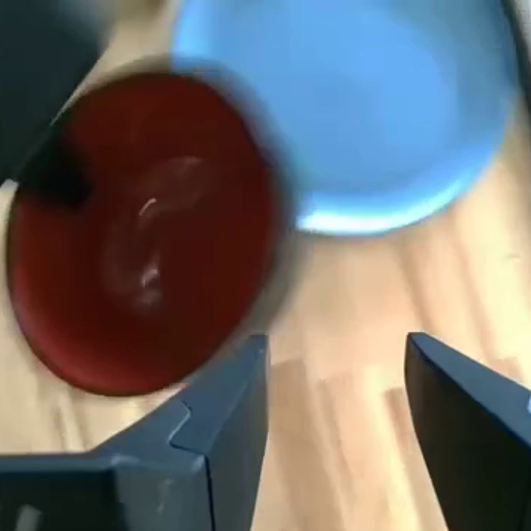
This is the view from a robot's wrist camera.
- What lateral offset do the fingertips have to make up to be aligned with the plate at (380,77)?
- Something like 6.1 centimeters right.
- up/down in my cam frame to face the plate at (380,77)
- Up, toward the plate at (380,77).
- What advance is still needed to bring the fingertips level with the plate at (380,77)?
- The plate at (380,77) is 35.3 centimeters ahead.
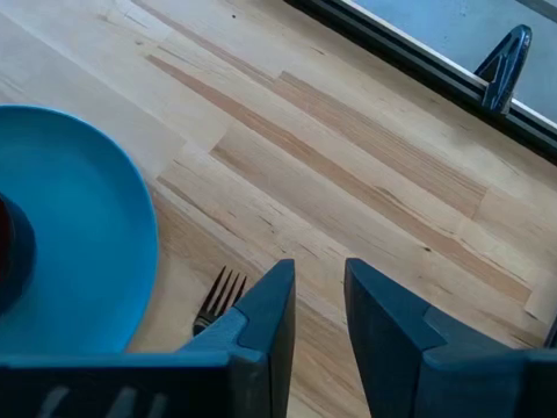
- What lateral offset do the fingertips have to make up to be aligned with the plate at (24,149)?
- Something like 25.2 centimeters left.
- What advance is still needed to bring the fingertips level with the plate at (24,149)?
- The plate at (24,149) is 24.4 centimeters ahead.
